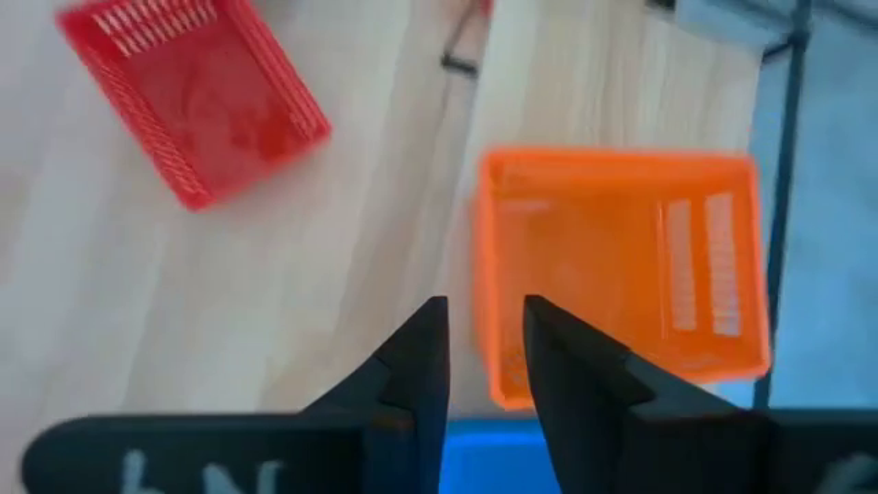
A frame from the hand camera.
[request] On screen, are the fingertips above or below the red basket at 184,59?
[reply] below
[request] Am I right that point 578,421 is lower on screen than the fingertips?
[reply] yes
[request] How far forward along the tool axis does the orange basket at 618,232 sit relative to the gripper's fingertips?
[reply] 170 mm
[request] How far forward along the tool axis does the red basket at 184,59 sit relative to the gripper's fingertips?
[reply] 285 mm
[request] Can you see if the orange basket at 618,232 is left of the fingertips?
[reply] no
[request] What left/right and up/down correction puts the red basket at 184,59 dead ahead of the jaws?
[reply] left 215 mm, up 73 mm
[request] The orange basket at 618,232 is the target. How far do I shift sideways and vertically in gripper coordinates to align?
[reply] right 106 mm, down 35 mm
